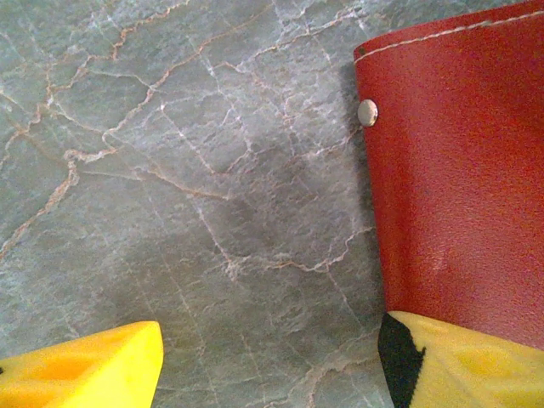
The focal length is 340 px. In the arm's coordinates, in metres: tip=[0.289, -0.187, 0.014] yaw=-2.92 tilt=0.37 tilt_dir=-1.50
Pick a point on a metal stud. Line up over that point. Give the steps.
Metal stud: pixel (367, 112)
Going straight down, the gripper lands at: (271, 321)
Offset right in the picture: about 0.025 m
Offset up in the picture: about 0.059 m
Picture right, in the arm's axes = (cos(yaw), sin(yaw)) = (cos(-2.92), sin(-2.92)) = (-0.976, -0.220)
Picture up, in the arm's axes = (-sin(yaw), cos(yaw)) = (0.220, -0.976)
Move = offset right * picture right + offset up * picture up = 0.025 * (-0.976, -0.220) + 0.059 * (0.220, -0.976) = (-0.011, -0.063) m
Target = tip + move = (0.289, -0.187) + (-0.011, -0.063) = (0.278, -0.250) m
Distance to move = sqrt((-0.011)^2 + (-0.063)^2) = 0.064 m
Already lined up (within 0.02 m)? 0.064 >= 0.02, so no
